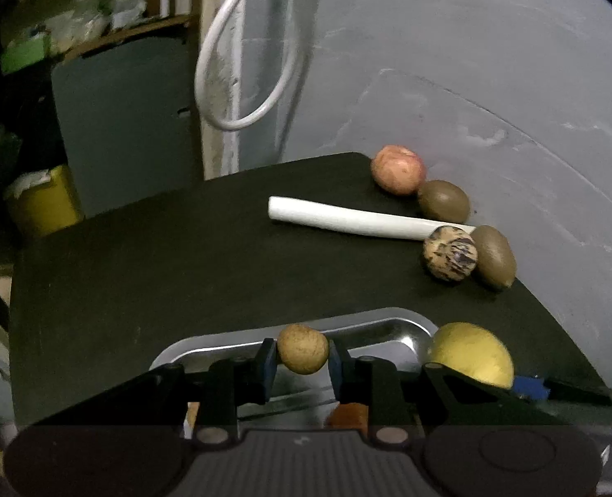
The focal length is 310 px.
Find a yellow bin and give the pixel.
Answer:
[43,201]

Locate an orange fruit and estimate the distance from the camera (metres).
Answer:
[347,413], 0.149 metres

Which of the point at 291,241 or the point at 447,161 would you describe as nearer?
the point at 291,241

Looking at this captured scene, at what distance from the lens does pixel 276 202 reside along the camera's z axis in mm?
281

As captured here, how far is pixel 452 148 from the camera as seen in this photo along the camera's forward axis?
32.7 centimetres

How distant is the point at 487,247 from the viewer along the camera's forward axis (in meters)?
0.255

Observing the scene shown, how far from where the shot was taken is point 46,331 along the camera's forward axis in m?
0.169

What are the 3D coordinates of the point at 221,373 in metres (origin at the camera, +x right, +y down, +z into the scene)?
(-0.028, 0.040, 0.091)

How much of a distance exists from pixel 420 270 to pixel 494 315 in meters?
0.088

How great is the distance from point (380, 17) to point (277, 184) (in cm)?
28.5

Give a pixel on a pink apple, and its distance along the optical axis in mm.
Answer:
(398,170), 340 mm

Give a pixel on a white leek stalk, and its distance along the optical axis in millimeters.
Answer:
(352, 219), 286 millimeters

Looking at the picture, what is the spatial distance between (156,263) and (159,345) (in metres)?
0.079

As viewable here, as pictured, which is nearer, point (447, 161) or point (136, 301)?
point (136, 301)

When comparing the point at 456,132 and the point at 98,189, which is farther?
the point at 98,189

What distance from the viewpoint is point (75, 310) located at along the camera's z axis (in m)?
0.189

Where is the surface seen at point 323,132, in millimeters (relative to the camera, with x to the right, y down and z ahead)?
(31, -208, 519)

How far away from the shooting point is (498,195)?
0.296m

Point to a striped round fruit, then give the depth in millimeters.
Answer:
(450, 254), 242 millimeters

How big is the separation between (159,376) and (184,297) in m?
0.142

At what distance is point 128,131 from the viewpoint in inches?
29.85

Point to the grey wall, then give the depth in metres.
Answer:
(505, 90), 0.241 metres

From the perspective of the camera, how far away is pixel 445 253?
24.5 cm
